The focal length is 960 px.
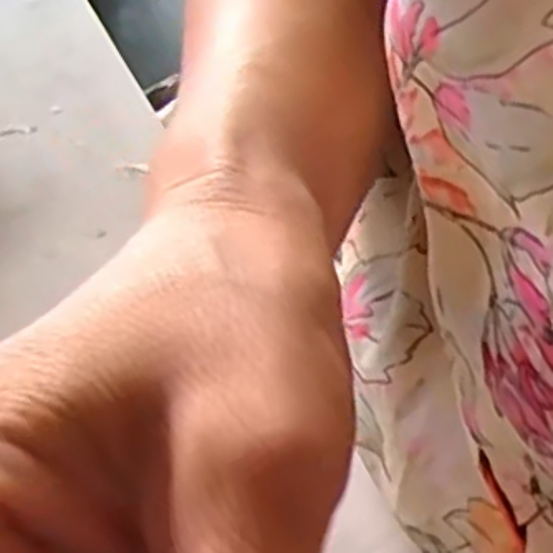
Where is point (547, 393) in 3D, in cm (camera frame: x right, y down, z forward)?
(5.5, 2.4, 19.6)

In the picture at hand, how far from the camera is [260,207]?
0.165m

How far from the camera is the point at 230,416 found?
0.402 ft

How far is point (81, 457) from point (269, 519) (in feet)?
0.084

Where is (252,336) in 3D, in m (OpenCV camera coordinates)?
(-0.003, 0.008, 0.133)

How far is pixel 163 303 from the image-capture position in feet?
0.451

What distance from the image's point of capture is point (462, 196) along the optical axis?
0.204m

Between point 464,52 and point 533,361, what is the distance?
64 millimetres

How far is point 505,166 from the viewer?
18.4 cm

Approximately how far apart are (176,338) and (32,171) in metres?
0.268

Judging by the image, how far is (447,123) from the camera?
0.652 feet

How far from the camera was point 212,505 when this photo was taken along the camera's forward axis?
11.7cm

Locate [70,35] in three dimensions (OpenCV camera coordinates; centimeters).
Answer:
(-9.1, -10.7, 42.3)

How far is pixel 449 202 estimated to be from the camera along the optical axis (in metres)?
0.207

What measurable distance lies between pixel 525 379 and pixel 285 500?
0.096 metres

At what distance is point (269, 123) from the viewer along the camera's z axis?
0.630 ft
